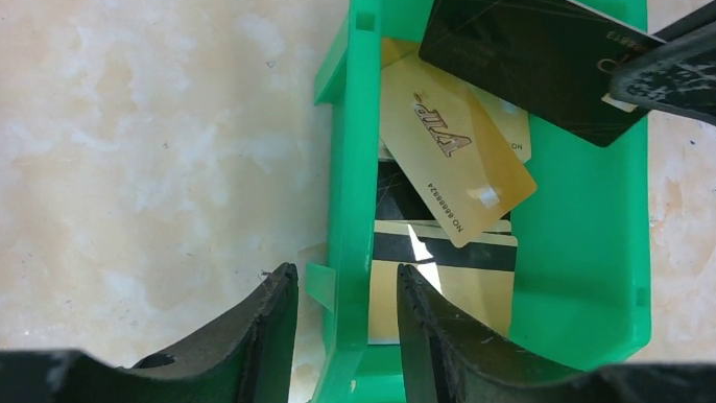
> Looking at this wrist camera image, in which direction, left or right, would the gold card near <463, 168> have to be shifted to sit in line with the gripper?
left
> Looking at the image, is the dark card near <516, 40> to the left or to the right of the gripper's fingertips?
right
> which way does the gold card near <463, 168> need to move to get to the green bin near <580, 226>? left or right?
right
> If the robot picked up the gold card near <463, 168> and carried it over to the dark card near <516, 40>, would it move up or down in the image?
up
> In image coordinates, must the green bin near <580, 226> move up or down to reach the dark card near <516, 40>?
up
> Does forward motion of 10 cm put the gripper's fingertips on the near side of the point level with the dark card near <516, 40>?
no
